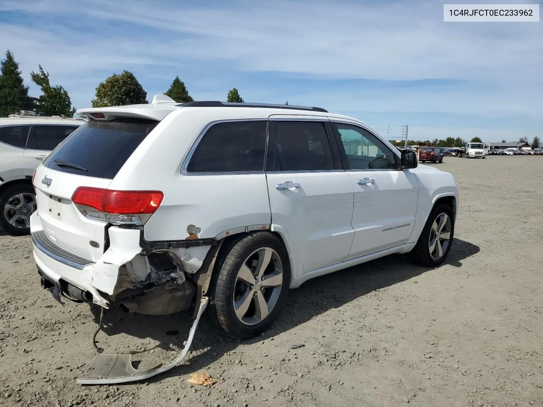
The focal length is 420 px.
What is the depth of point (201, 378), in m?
2.863
